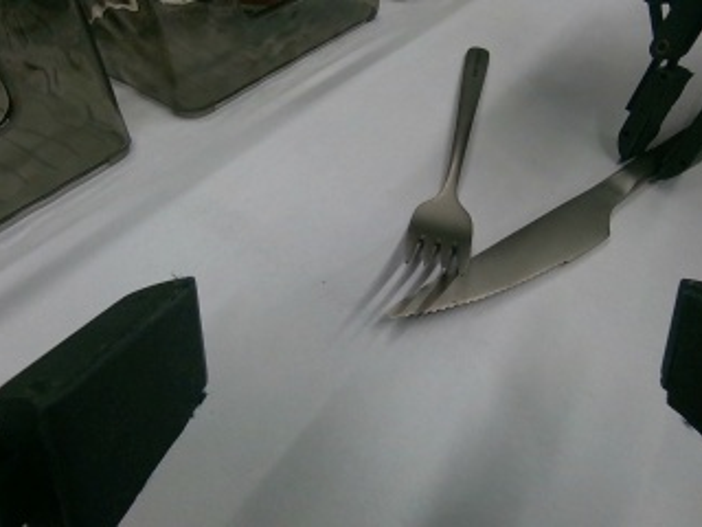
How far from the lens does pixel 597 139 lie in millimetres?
221

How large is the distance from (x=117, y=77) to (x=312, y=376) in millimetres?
174

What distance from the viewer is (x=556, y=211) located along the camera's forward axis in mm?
182

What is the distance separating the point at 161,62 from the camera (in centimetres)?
19.6

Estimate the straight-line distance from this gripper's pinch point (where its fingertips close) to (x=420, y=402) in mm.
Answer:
39

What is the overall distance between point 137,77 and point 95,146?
5.0 cm

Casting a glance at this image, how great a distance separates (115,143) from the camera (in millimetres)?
188

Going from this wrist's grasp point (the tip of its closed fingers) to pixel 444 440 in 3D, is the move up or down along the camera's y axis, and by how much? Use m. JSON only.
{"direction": "down", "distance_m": 0.041}

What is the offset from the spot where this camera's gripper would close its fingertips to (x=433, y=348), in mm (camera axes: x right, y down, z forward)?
(6, 19, 34)

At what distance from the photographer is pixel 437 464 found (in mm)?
124

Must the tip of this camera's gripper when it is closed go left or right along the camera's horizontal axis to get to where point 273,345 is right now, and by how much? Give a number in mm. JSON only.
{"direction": "left", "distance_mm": 42}

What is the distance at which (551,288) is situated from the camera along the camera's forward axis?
0.162 metres

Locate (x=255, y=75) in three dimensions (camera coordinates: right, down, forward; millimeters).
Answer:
(-44, -88, 227)

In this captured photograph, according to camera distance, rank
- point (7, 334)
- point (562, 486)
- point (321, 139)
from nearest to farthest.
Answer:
point (562, 486) < point (7, 334) < point (321, 139)

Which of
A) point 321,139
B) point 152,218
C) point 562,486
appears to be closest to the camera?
point 562,486

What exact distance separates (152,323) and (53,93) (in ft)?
0.412

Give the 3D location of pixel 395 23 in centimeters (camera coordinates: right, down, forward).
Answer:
(2.7, -14.5, 28.4)

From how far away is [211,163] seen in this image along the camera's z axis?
19.4cm

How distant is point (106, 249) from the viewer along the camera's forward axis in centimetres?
16.5

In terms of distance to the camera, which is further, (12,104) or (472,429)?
(12,104)

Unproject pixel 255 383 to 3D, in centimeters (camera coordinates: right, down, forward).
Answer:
(-2.7, 3.4, 13.7)

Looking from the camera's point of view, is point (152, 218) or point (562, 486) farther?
point (152, 218)

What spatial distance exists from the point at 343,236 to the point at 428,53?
0.481 ft

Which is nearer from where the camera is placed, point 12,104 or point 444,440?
point 444,440

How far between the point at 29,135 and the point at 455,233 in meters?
0.144

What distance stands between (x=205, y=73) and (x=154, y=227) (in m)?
0.074

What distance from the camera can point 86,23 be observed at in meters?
0.158
